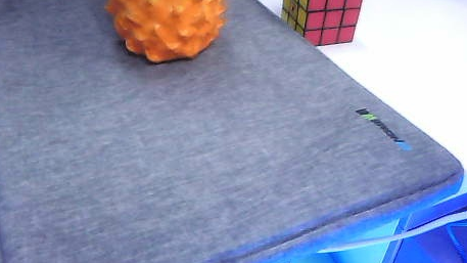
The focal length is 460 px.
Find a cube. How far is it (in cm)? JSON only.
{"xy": [322, 1], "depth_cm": 42.9}
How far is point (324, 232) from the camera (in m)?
0.249
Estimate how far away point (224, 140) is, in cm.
30.2
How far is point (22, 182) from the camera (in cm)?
26.1
